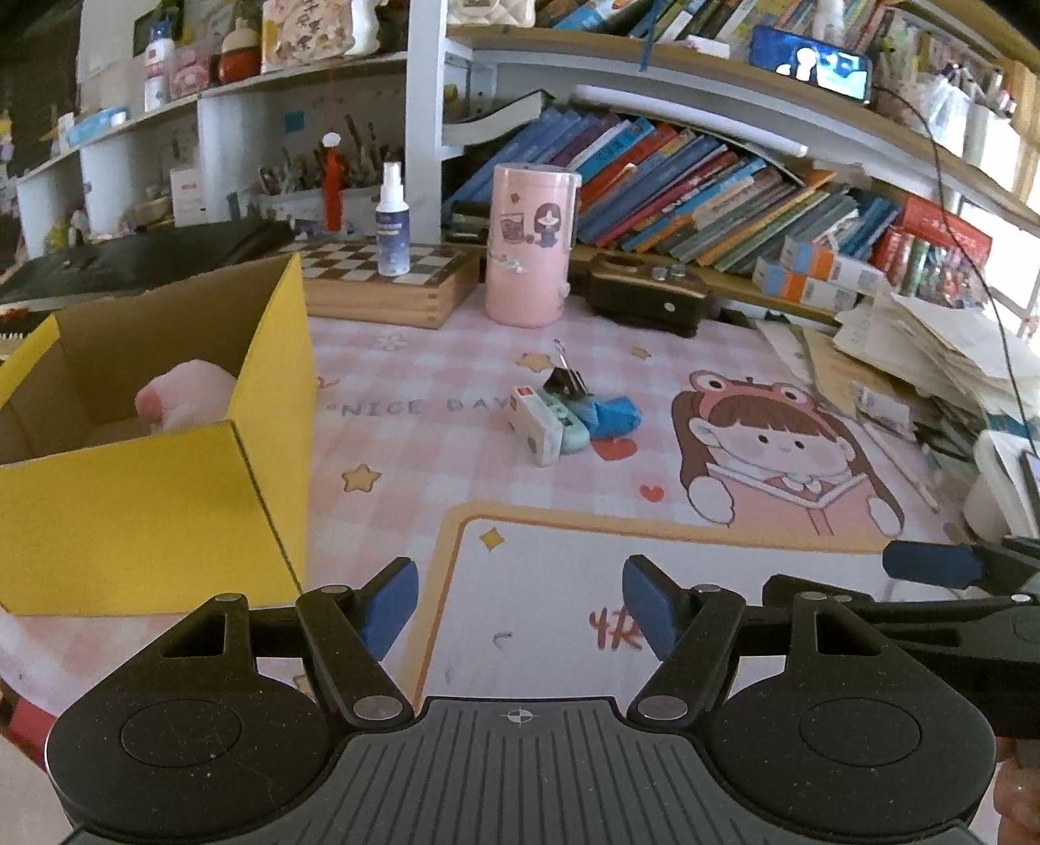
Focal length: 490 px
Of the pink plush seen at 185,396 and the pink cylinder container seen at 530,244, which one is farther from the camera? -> pink cylinder container
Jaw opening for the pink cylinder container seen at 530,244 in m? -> 0.081
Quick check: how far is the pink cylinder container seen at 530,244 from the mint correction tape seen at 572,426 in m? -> 0.204
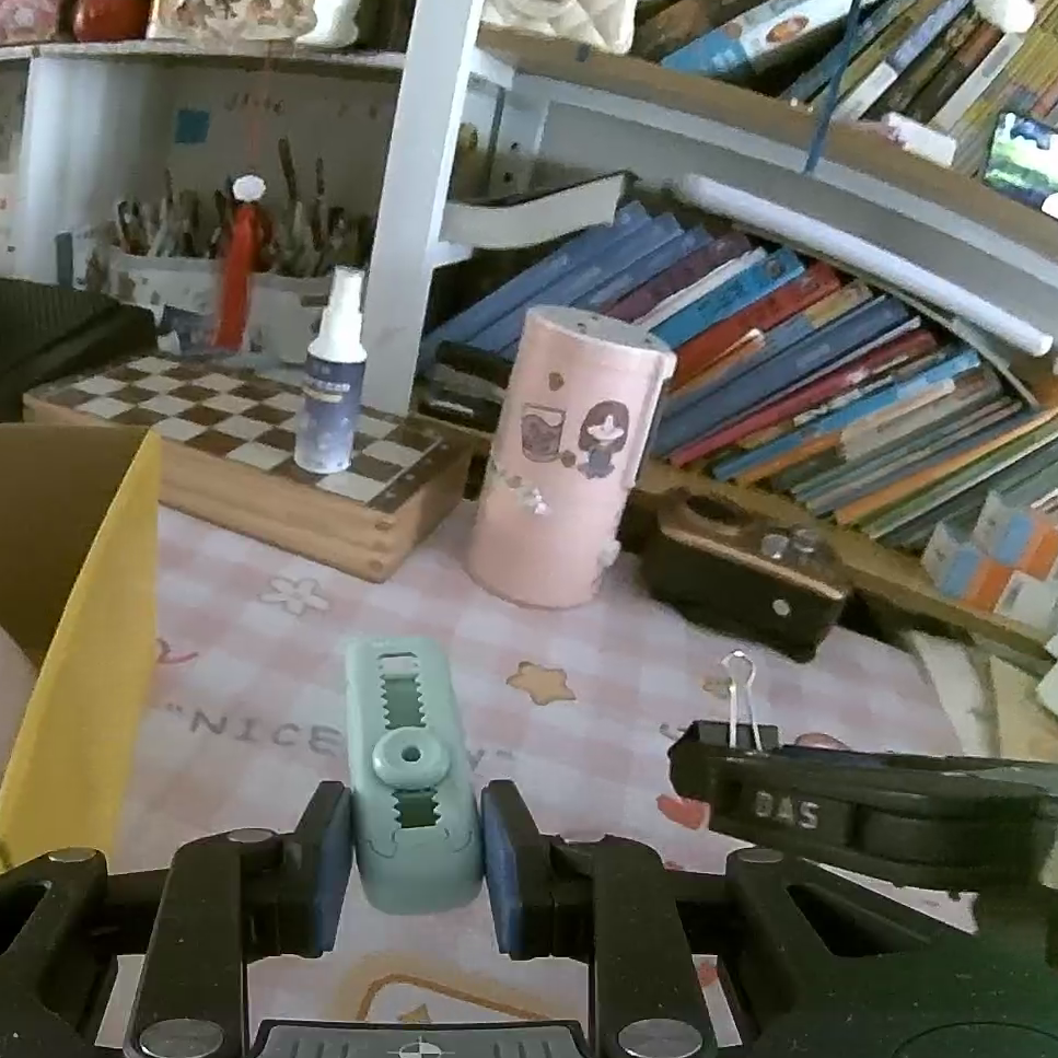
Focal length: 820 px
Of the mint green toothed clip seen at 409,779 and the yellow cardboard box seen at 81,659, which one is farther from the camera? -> yellow cardboard box
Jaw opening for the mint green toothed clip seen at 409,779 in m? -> 0.020
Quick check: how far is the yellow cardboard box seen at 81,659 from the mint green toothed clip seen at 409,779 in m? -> 0.124
